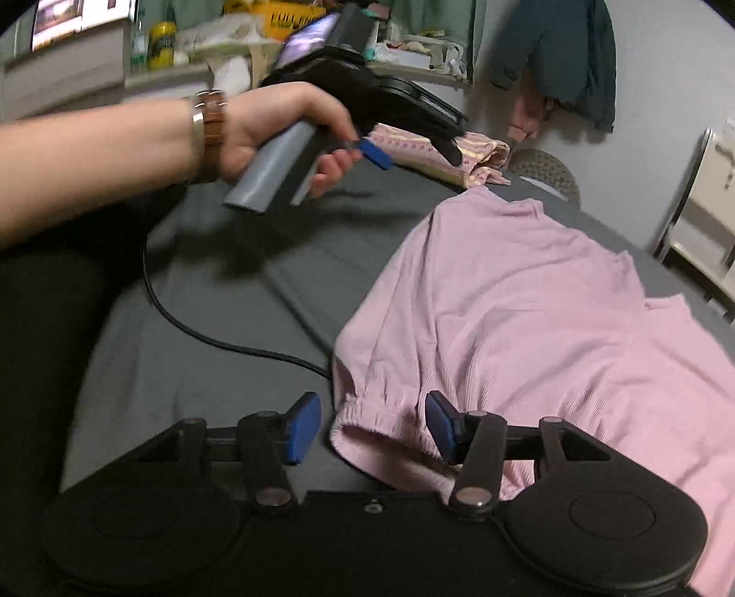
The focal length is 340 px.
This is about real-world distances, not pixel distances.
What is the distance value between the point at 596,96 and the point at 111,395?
161.4 centimetres

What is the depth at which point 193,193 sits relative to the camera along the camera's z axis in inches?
15.04

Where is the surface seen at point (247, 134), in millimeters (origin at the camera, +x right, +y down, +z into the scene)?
(-88, -128, 199)

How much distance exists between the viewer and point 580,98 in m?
0.967

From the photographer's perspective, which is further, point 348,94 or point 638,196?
point 638,196

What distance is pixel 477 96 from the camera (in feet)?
4.065

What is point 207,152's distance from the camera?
19.2 centimetres

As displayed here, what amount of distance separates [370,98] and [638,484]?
274 mm

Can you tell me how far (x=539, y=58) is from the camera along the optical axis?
0.829 m

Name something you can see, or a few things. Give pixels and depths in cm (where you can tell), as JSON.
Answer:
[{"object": "dark grey bed", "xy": [206, 322], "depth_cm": 23.1}, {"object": "plain pink shirt", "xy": [518, 294]}]

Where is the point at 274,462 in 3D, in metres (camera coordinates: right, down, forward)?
(-0.022, 0.031, 0.068)

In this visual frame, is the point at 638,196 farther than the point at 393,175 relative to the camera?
Yes

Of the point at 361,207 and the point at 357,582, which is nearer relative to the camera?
the point at 357,582

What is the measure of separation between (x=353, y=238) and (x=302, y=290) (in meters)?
0.101

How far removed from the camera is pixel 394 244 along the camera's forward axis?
0.342 metres

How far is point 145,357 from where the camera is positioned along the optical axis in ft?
0.653

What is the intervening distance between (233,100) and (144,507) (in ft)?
0.760

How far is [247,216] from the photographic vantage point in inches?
13.68
